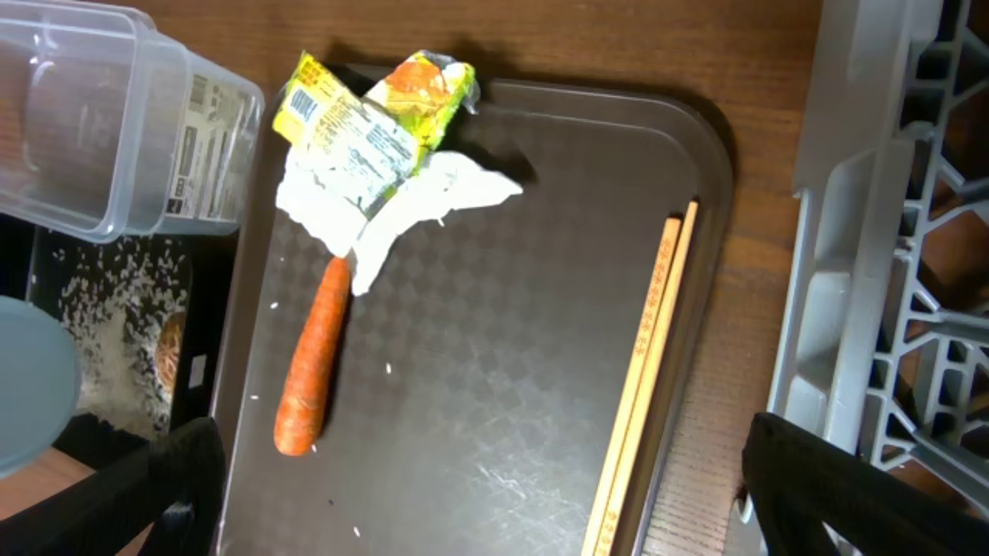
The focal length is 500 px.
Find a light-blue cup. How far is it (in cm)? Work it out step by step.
Position in the image: (39, 360)
Endpoints: (40, 311), (40, 454)
Apparent span = 454 - 311 = 143 px
Real span ≈ 8.0 cm
Distance = focal length * real span / apparent span = 500 * 8.0 / 143 = 28.0 cm
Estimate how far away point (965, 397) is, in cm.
20.4
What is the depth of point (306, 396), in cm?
31.6
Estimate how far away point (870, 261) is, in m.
0.147
